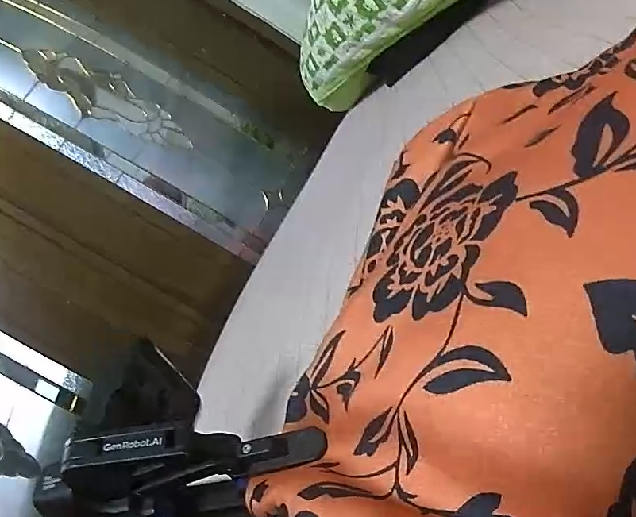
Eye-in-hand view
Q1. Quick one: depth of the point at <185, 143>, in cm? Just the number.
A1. 121.2

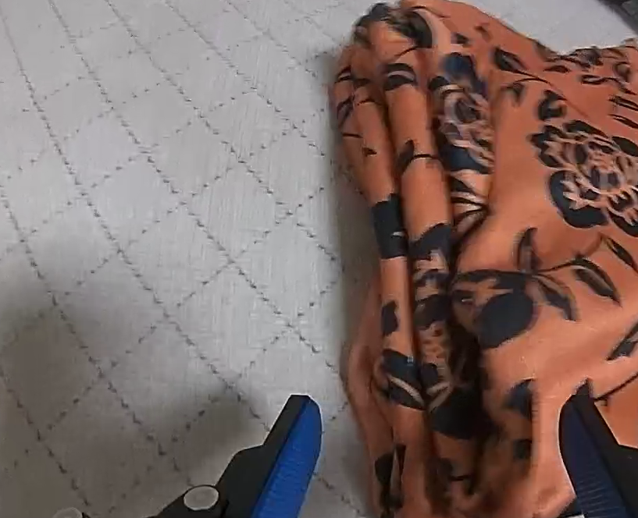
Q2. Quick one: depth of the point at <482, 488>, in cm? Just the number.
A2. 11.7

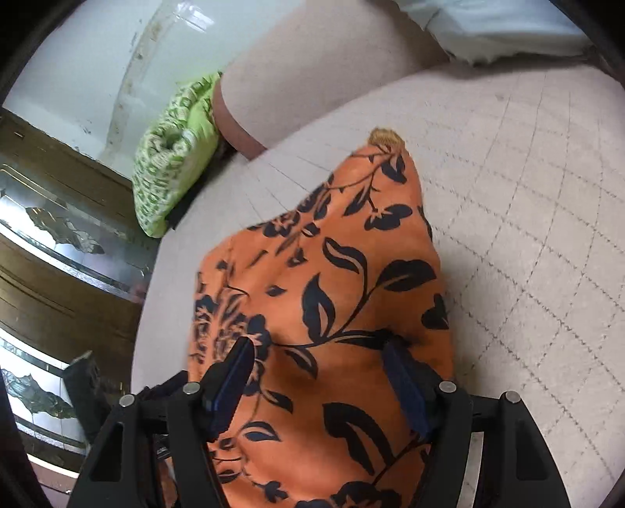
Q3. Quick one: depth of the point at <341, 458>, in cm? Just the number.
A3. 9.2

